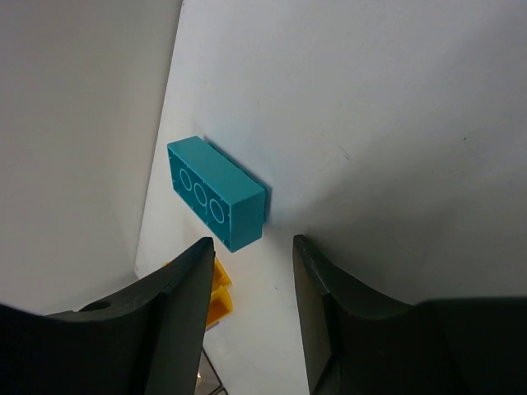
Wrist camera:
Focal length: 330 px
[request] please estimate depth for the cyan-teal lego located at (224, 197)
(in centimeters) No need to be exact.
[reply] ~15 centimeters
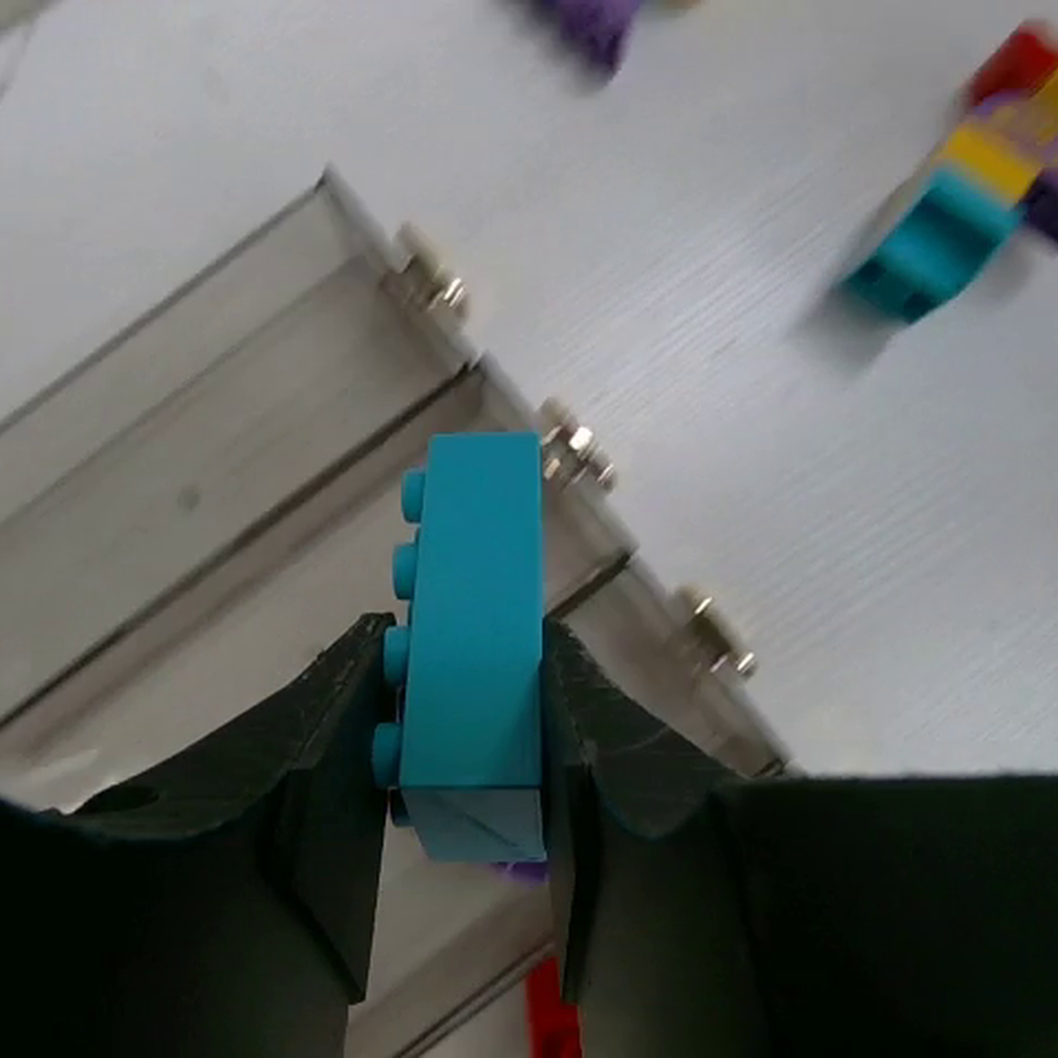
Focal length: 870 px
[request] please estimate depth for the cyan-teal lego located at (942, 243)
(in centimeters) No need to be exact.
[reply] ~29 centimeters
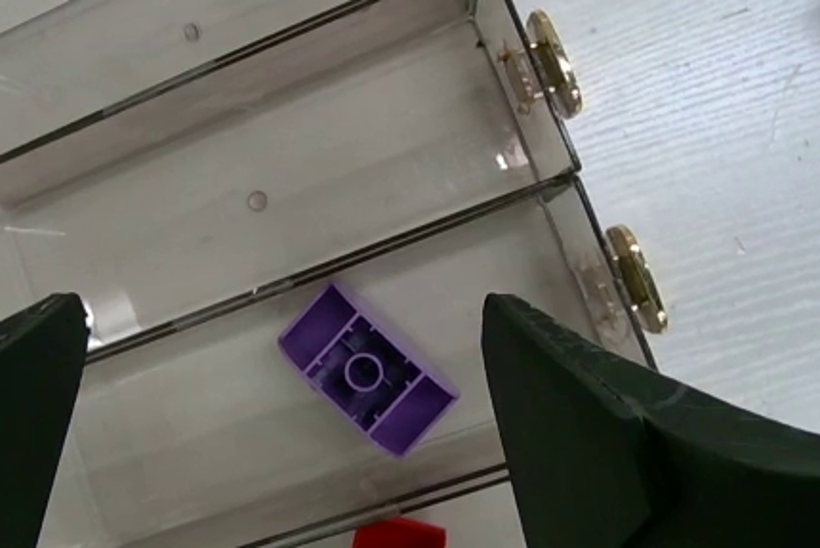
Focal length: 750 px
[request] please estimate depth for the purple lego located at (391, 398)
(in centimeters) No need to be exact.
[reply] ~26 centimeters
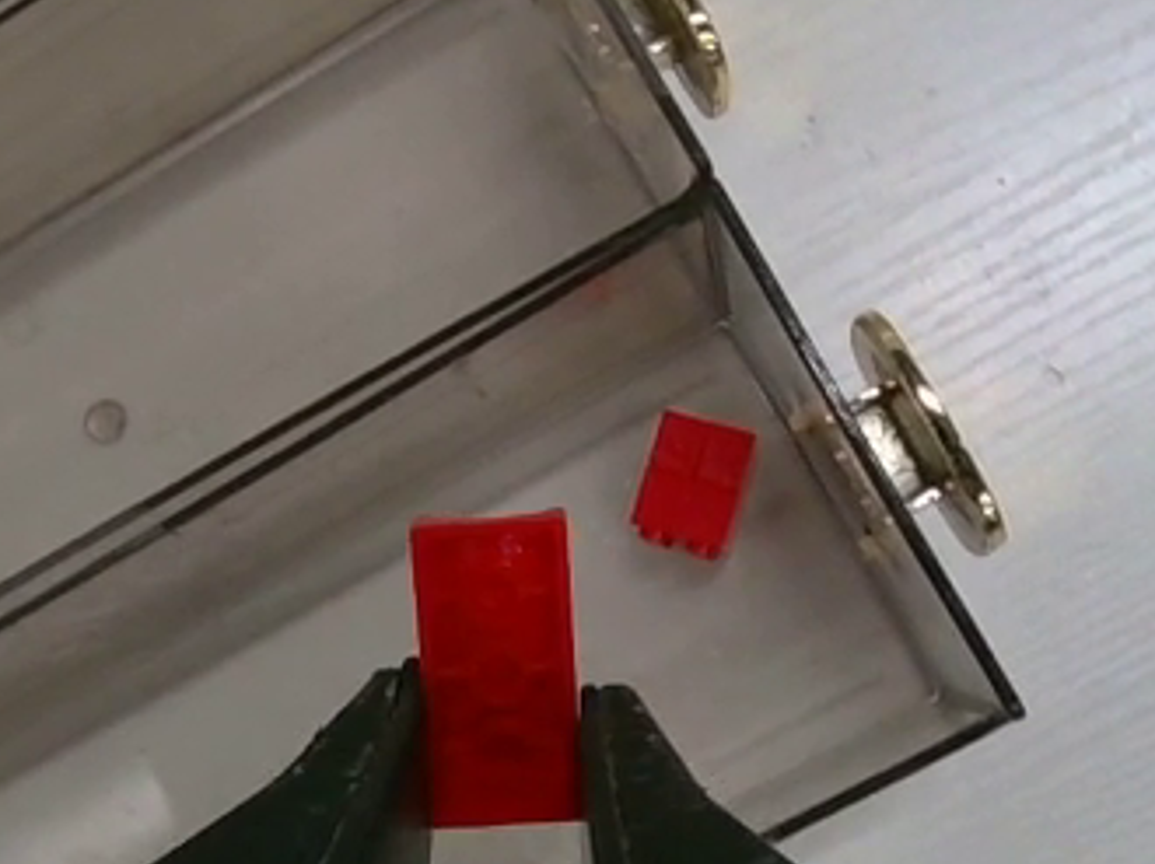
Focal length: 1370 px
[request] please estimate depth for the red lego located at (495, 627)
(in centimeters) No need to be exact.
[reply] ~14 centimeters
